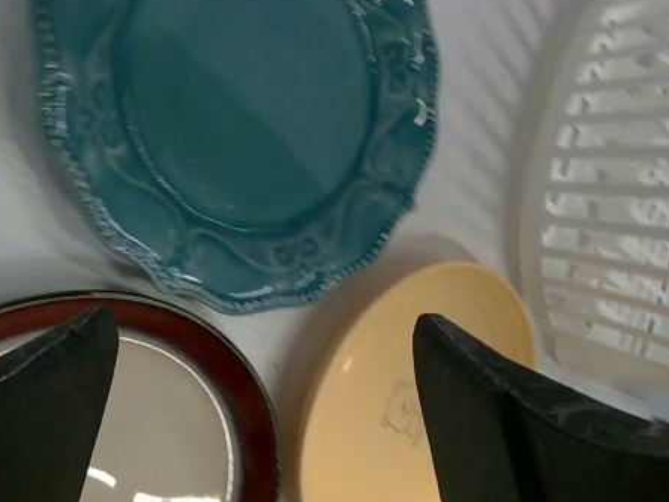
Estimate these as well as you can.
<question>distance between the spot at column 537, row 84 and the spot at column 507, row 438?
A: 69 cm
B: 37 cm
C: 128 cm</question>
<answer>B</answer>
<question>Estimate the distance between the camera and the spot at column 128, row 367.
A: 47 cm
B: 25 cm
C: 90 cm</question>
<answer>B</answer>
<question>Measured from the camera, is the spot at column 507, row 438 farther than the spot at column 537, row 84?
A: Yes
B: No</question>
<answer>B</answer>
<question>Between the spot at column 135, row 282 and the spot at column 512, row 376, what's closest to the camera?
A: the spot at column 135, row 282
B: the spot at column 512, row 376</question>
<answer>B</answer>
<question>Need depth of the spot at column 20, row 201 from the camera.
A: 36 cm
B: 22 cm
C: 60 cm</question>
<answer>B</answer>
